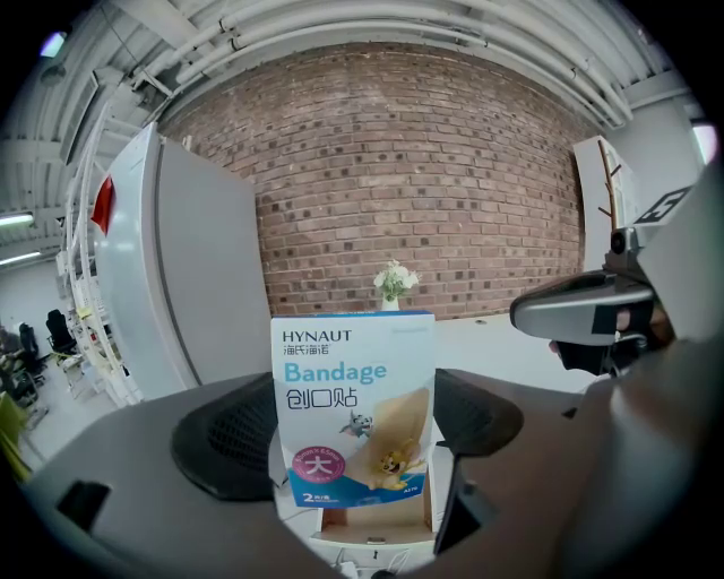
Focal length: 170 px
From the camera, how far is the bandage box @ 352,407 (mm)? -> 71 mm
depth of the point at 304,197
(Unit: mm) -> 739 mm
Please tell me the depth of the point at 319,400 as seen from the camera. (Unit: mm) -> 69 mm
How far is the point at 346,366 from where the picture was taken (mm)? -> 73 mm
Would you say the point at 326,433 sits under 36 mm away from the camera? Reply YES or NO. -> NO
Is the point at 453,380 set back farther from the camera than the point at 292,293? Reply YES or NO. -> NO
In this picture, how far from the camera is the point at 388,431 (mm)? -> 71 mm
